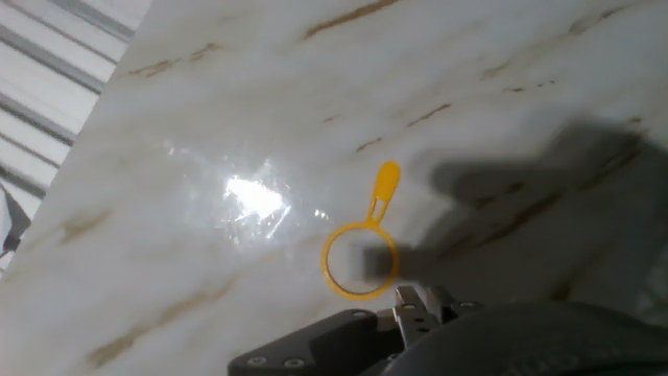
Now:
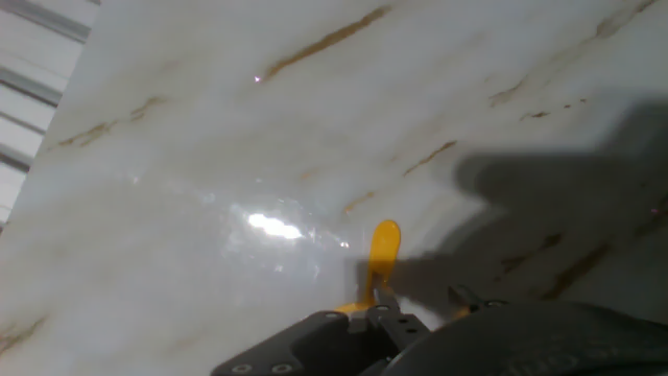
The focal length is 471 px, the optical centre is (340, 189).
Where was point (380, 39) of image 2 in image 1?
[399, 17]
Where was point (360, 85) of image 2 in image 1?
[381, 48]
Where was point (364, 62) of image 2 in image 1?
[386, 32]
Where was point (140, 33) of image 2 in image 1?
out of view
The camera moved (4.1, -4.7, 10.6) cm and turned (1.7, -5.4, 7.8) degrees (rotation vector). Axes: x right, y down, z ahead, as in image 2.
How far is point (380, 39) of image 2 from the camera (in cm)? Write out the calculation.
Same point in image 1: (399, 17)
Lens distortion: small
Corrected for the turn = (399, 17) rotated by (-1.7, 5.4, -7.8) degrees = (421, 21)
Disparity in x = 421 − 380 = 41 px
Pixels from centre = 421 − 340 = 81 px
Depth = (focal length × move right − pixels from centre × move ahead) / disparity = (471 × 4.1 − 81 × 10.6) / 41 = (1931.1 − 858.6) / 41 = 1072.5 / 41 = 26.2 cm
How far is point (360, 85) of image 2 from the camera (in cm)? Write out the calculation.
Same point in image 1: (381, 48)
Lens distortion: small
Corrected for the turn = (381, 48) rotated by (-1.7, 5.4, -7.8) degrees = (407, 54)
Disparity in x = 407 − 360 = 47 px
Pixels from centre = 407 − 340 = 67 px
Depth = (focal length × move right − pixels from centre × move ahead) / disparity = (471 × 4.1 − 67 × 10.6) / 47 = (1931.1 − 710.2) / 47 = 1220.9 / 47 = 26.0 cm
